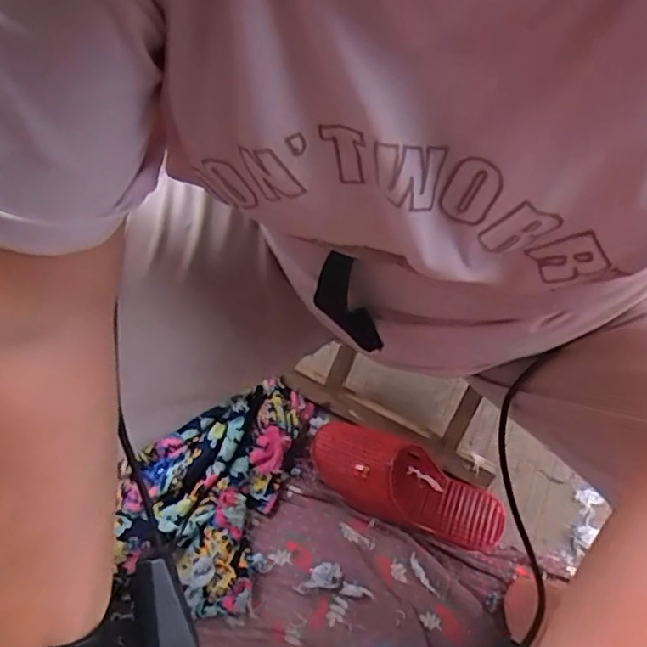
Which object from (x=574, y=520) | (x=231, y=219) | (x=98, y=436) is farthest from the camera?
(x=574, y=520)

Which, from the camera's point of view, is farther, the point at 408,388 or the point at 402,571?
the point at 408,388

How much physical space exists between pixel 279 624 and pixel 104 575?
0.394 metres

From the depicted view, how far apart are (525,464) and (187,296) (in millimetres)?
532

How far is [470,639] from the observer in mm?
648

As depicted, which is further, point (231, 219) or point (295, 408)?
point (295, 408)

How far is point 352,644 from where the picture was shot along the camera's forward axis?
2.150ft

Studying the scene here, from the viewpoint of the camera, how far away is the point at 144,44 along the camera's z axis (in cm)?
23.8

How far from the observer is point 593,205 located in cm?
23.4

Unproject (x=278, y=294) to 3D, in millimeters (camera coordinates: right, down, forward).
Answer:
(-33, -21, 445)

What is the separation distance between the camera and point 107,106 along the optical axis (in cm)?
24.5

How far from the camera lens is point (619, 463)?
364 millimetres

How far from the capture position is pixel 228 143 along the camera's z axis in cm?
27.1

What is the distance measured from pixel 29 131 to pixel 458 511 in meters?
0.620

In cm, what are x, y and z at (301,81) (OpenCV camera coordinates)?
(-0.8, -9.4, 23.6)

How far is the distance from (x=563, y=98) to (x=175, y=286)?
0.261 m

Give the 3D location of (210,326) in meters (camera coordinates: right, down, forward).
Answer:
(-0.077, 0.002, 0.414)

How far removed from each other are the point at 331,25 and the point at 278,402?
1.880 ft

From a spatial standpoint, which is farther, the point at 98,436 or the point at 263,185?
the point at 98,436

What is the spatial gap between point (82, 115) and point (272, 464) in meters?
0.549

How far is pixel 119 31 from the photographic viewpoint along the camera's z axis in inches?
8.91

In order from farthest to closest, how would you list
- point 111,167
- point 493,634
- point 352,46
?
point 493,634 > point 111,167 > point 352,46

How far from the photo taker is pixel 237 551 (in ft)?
2.241
